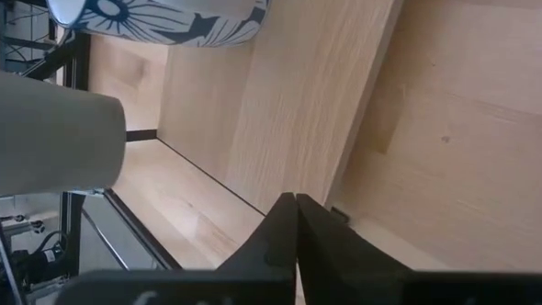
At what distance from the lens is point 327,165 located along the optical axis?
18.6cm

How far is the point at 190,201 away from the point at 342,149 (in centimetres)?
23.9

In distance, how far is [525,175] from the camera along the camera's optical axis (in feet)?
0.508

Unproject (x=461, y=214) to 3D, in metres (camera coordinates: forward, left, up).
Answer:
(0.175, -0.111, -0.036)

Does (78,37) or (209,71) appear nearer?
(209,71)

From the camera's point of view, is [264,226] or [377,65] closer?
[264,226]

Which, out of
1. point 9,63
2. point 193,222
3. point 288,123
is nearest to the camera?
point 288,123

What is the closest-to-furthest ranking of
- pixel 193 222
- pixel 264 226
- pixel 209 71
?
pixel 264 226 < pixel 209 71 < pixel 193 222

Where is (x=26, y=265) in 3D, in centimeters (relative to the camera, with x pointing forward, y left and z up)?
(60.5, 49.7, -23.0)

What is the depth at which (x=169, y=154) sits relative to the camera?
38.3 centimetres

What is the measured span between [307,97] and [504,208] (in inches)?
4.91

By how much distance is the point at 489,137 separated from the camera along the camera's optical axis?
0.535 feet

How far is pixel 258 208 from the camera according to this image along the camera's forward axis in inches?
8.91

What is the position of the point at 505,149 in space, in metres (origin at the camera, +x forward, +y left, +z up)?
(0.159, -0.124, 0.002)

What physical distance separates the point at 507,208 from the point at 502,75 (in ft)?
0.231

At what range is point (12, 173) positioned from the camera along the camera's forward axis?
128 mm

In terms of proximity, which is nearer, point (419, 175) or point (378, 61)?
point (378, 61)

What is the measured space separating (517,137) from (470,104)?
0.028 metres

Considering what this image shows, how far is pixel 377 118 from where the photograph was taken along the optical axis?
0.203 m

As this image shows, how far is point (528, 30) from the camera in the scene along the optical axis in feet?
0.488

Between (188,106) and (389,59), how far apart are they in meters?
0.172

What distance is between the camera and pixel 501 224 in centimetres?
16.3

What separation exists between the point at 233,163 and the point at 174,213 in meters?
0.192
